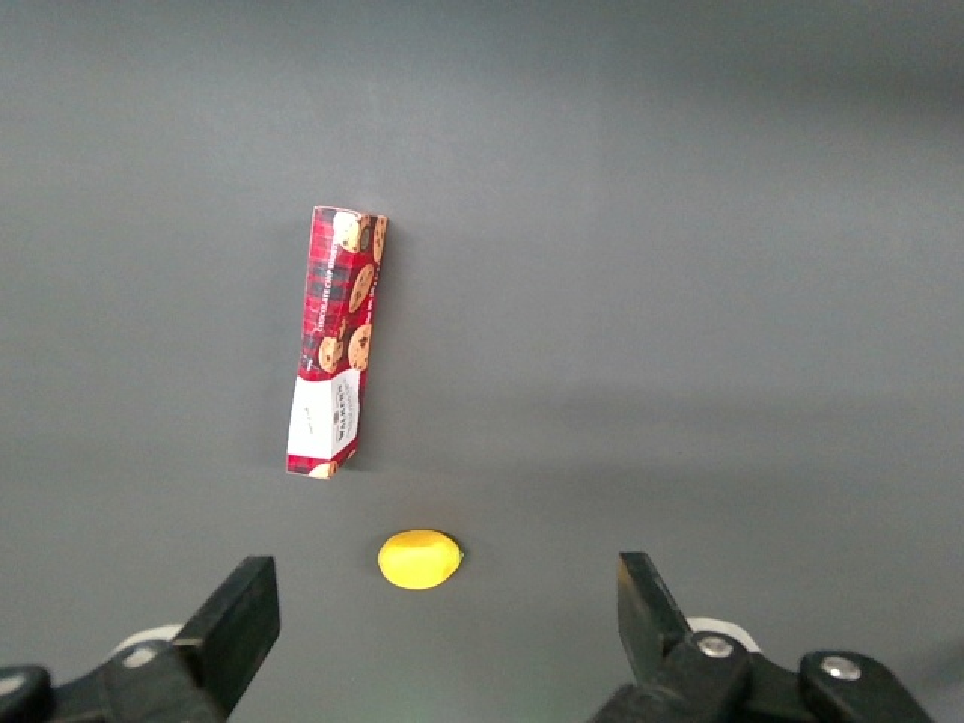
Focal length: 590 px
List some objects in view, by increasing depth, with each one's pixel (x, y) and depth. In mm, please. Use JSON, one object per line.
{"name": "red cookie box", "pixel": [345, 246], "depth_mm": 466}
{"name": "yellow lemon", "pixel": [422, 559], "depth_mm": 571}

